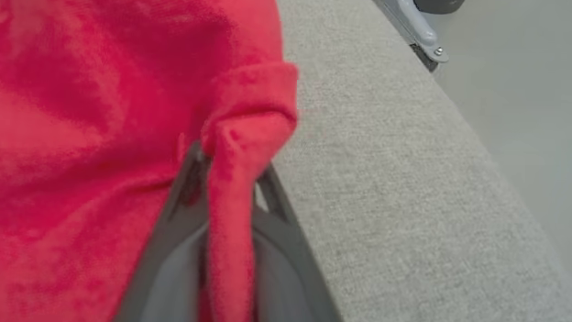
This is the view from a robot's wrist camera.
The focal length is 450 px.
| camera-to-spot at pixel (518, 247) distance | 0.237m. |
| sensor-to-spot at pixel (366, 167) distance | 0.232m. |
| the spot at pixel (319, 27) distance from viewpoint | 0.295m. |
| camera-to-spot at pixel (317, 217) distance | 0.202m. |
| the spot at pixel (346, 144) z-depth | 0.235m. |
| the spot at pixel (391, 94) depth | 0.279m. |
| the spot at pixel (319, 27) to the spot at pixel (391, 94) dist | 0.064m. |
